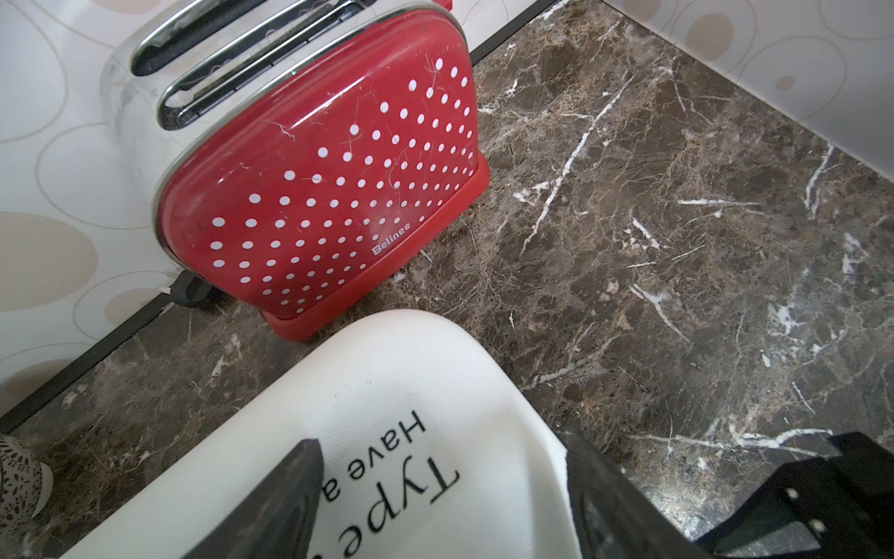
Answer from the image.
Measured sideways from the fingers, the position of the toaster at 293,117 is 84 millimetres left.
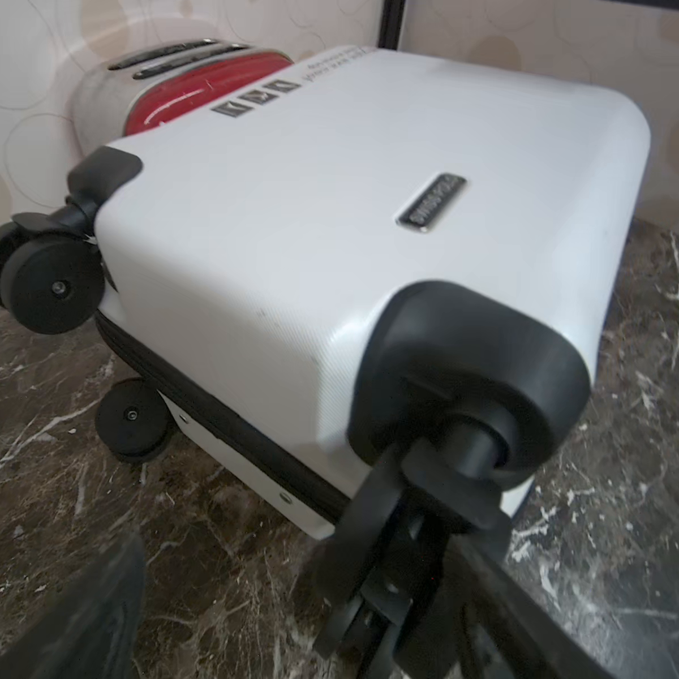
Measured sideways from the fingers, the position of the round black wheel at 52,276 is 142 millimetres left.
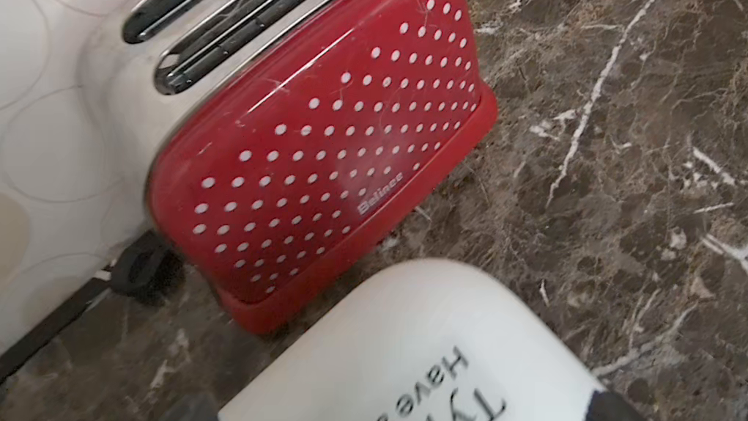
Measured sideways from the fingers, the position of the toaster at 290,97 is 61 millimetres left.
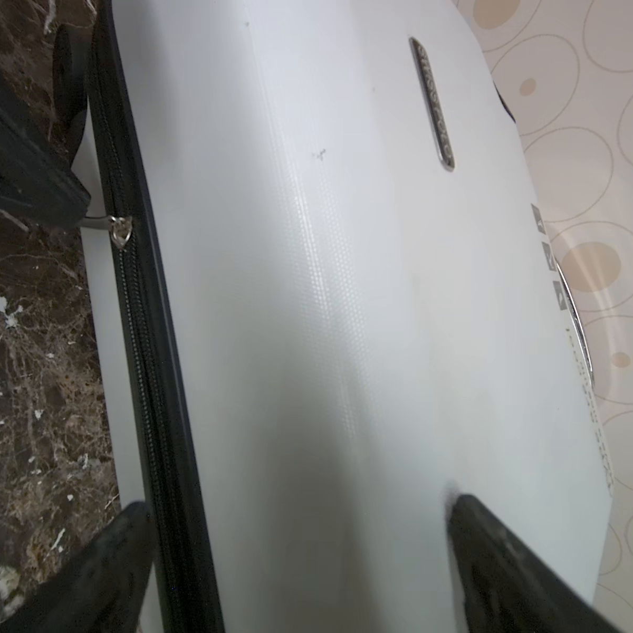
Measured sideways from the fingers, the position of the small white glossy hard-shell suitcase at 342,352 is 9 millimetres right.
